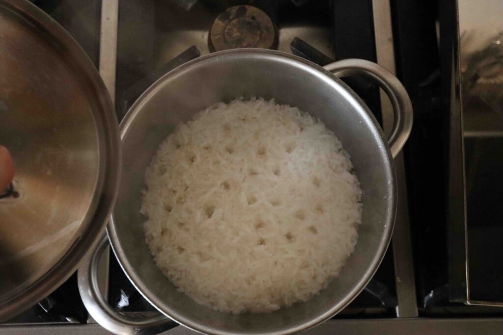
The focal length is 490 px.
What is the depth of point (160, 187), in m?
0.47
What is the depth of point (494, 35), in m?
0.42
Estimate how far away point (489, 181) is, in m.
0.40
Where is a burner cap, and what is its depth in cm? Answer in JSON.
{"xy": [242, 29], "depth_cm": 51.4}
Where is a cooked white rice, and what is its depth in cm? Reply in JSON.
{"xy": [251, 206], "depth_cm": 46.0}
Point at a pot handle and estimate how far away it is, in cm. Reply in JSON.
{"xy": [391, 91], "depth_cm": 42.8}
